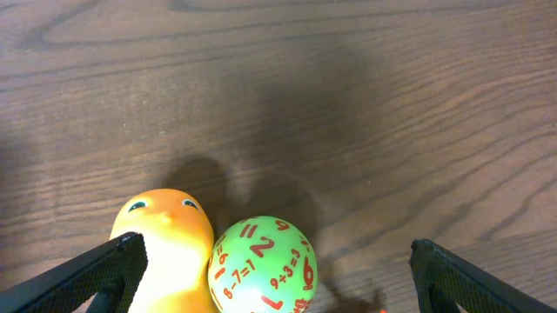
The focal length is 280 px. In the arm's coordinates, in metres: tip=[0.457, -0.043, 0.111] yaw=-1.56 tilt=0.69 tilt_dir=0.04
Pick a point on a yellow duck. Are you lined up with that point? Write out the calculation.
Yellow duck: pixel (163, 214)
Spot straight below the gripper: (278, 248)
Gap right in the picture ≈ -0.064 m
Gap up in the picture ≈ 0.018 m
Picture right, in the arm's axes = (cos(yaw), sin(yaw)) = (cos(-1.56), sin(-1.56)) = (0.011, -1.000)
Picture up, in the arm's axes = (-sin(yaw), cos(yaw)) = (1.000, 0.011)
Move = gap right × picture right + gap up × picture up = -0.064 × (0.011, -1.000) + 0.018 × (1.000, 0.011) = (0.017, 0.064) m
Target = tip + move = (0.457, -0.043) + (0.017, 0.064) = (0.474, 0.021) m
Length of the move = √(0.017² + 0.064²) = 0.066 m
Lined up (within 0.02 m)? 0.066 ≥ 0.02, so no
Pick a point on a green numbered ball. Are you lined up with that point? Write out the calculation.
Green numbered ball: pixel (262, 261)
Spot straight below the gripper: (278, 248)
Gap right in the picture ≈ -0.008 m
Gap up in the picture ≈ -0.006 m
Picture right, in the arm's axes = (cos(yaw), sin(yaw)) = (cos(-1.56), sin(-1.56)) = (0.011, -1.000)
Picture up, in the arm's axes = (-sin(yaw), cos(yaw)) = (1.000, 0.011)
Move = gap right × picture right + gap up × picture up = -0.008 × (0.011, -1.000) + (-0.006) × (1.000, 0.011) = (-0.006, 0.008) m
Target = tip + move = (0.457, -0.043) + (-0.006, 0.008) = (0.451, -0.035) m
Length of the move = √((-0.006)² + 0.008²) = 0.010 m
Lined up (within 0.02 m)? 0.010 < 0.02, so yes
